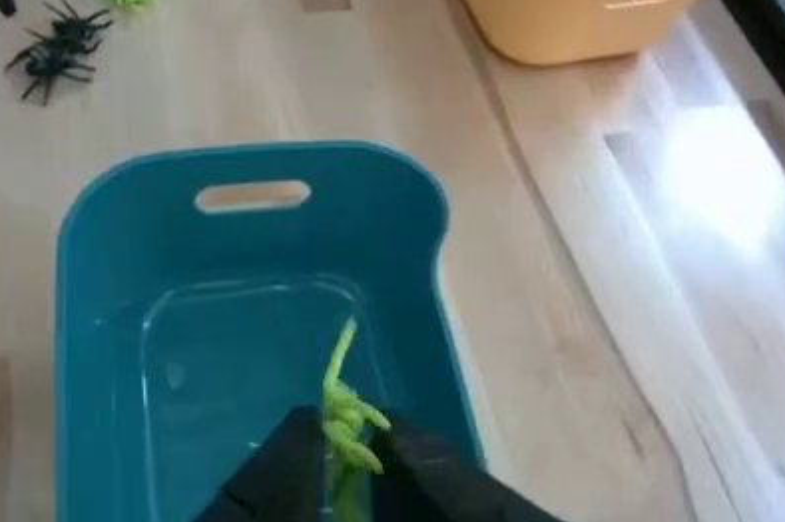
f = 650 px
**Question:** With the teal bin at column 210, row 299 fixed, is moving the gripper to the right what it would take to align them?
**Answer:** no

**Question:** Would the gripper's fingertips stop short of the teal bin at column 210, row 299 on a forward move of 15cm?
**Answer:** no

